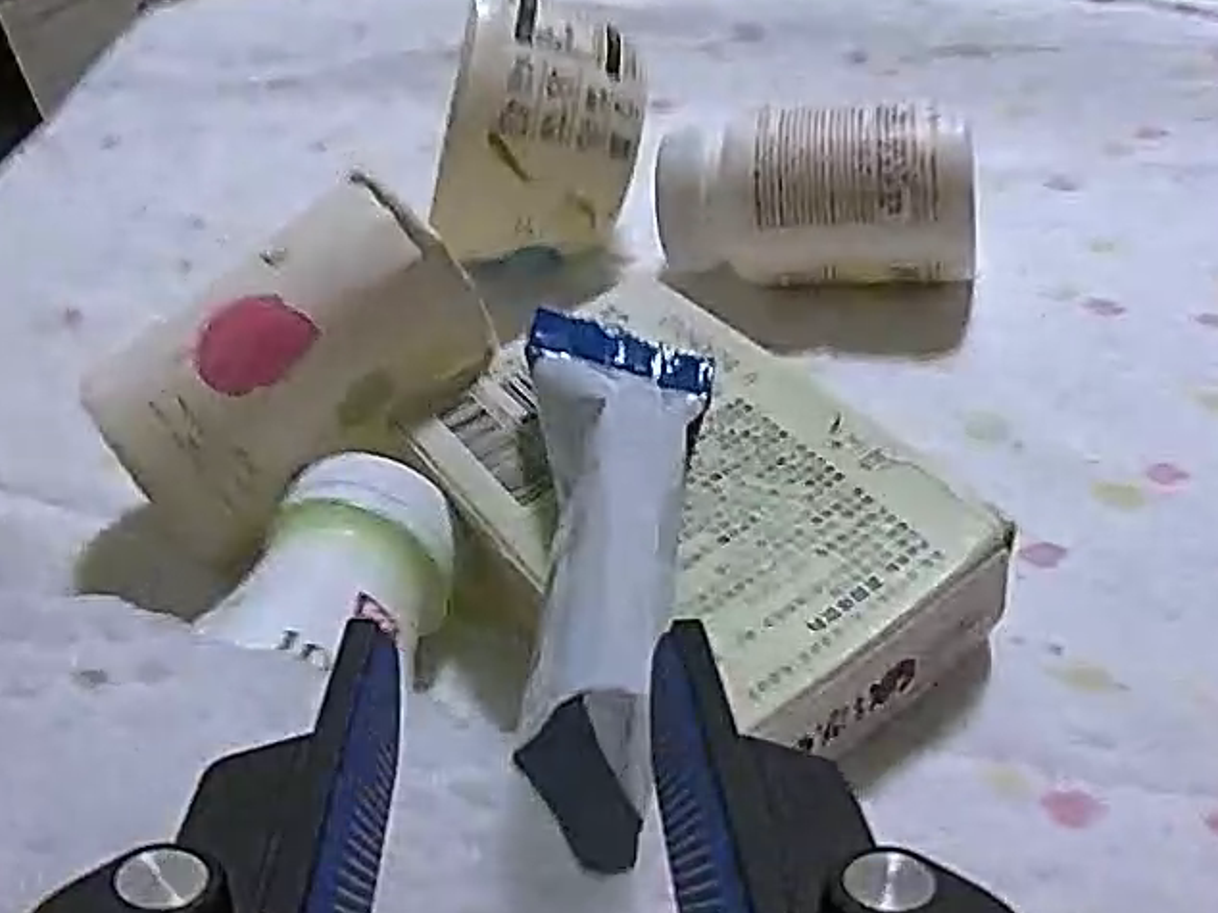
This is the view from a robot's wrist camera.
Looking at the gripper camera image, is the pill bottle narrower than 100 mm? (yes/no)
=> Yes
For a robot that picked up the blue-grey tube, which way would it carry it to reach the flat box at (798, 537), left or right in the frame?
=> Right
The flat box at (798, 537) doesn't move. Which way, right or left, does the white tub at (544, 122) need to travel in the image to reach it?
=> Right
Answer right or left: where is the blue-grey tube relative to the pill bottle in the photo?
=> Left
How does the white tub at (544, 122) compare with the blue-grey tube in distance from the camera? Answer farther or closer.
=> Farther
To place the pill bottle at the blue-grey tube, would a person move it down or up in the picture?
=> Down
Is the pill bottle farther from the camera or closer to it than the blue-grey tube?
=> Farther
